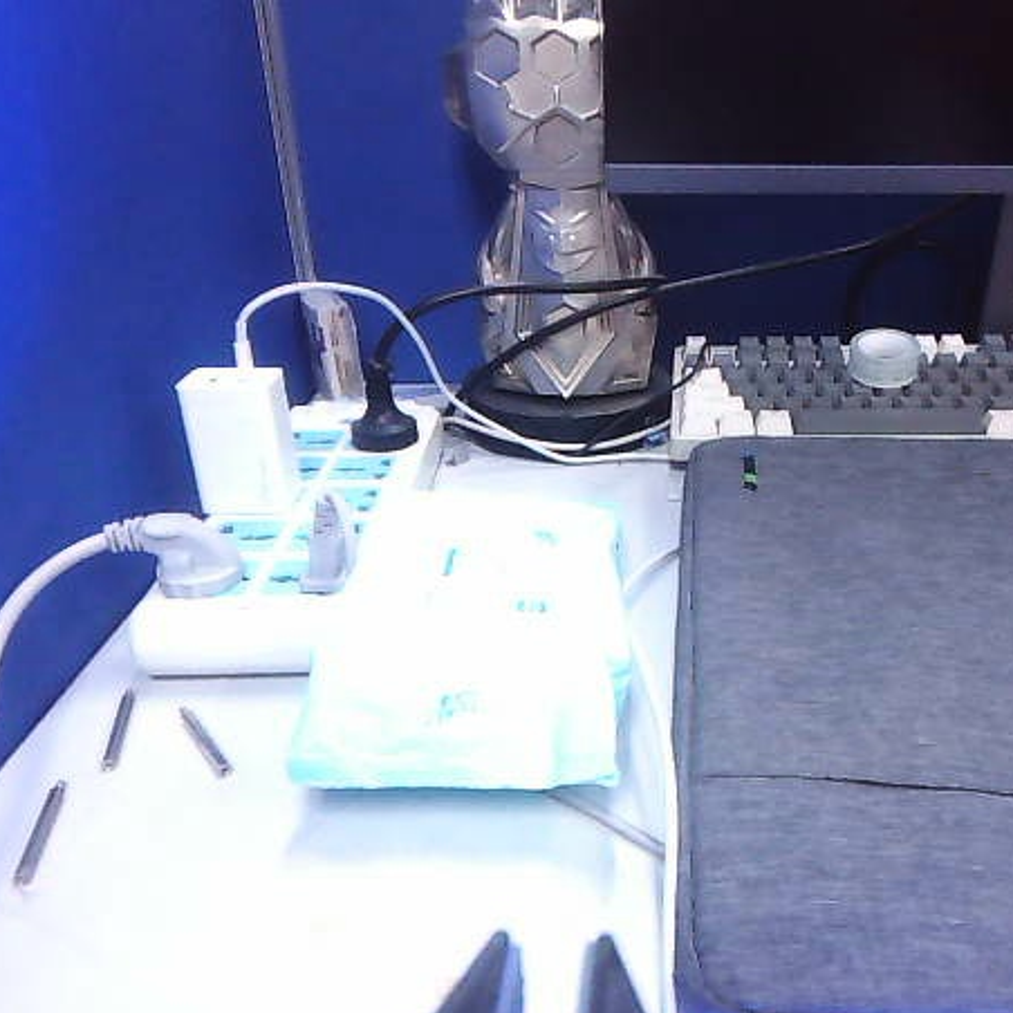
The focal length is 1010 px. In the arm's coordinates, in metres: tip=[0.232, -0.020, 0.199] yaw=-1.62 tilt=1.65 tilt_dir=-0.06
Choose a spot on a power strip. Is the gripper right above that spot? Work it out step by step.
Power strip: pixel (256, 628)
Where the gripper would land: below the image
Error right in the image ≈ -0.164 m
Error up in the image ≈ 0.310 m
Image right, in the arm's axes = (cos(yaw), sin(yaw)) = (cos(-1.62), sin(-1.62)) = (-0.049, -0.999)
Image up, in the arm's axes = (-sin(yaw), cos(yaw)) = (0.999, -0.049)
Move = error right * image right + error up * image up = -0.164 * (-0.049, -0.999) + 0.310 * (0.999, -0.049) = (0.318, 0.149) m
Target = tip + move = (0.232, -0.020) + (0.318, 0.149) = (0.550, 0.129) m
Distance to move = sqrt(0.318^2 + 0.149^2) = 0.351 m
Lined up (within 0.02 m)? 0.351 >= 0.02, so no
